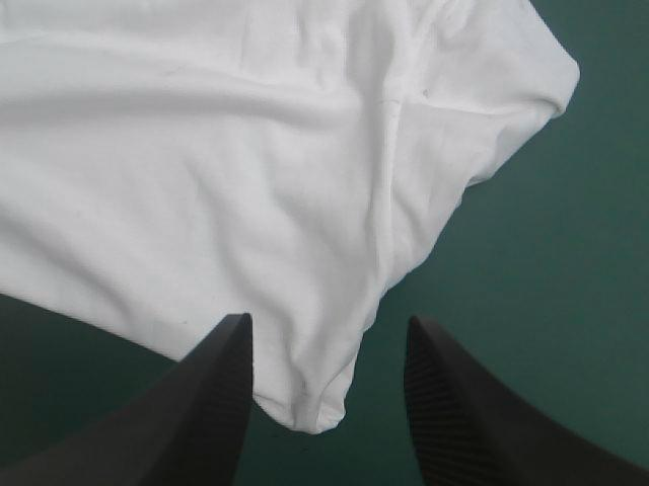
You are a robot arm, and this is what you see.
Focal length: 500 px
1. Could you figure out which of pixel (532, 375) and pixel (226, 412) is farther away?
pixel (532, 375)
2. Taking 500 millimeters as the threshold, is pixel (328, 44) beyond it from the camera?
no
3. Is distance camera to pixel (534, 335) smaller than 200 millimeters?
no
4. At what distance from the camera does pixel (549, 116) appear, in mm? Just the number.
295
